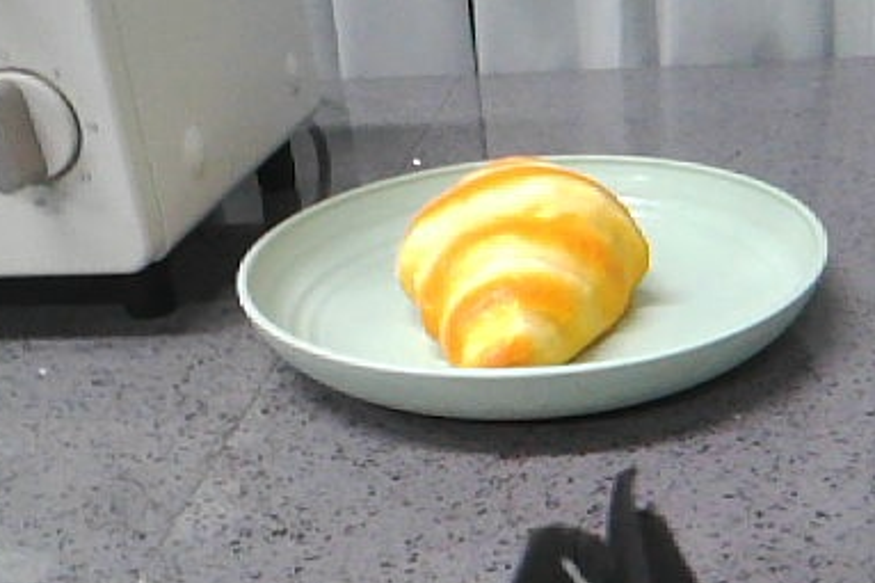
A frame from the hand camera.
Operator: Estimate the bread at column 524, row 264's real width, not how big it looks in the image. Give it in centimetres. Number only.
Robot: 7.5
Operator: How far does the plate at column 736, row 245 lie from the point of view of this shot (centimetres)? Number only.
Robot: 42.0
Operator: For this image, determine the depth of the bread at column 524, row 264. Give it in centimetres. Number only.
Robot: 33.9
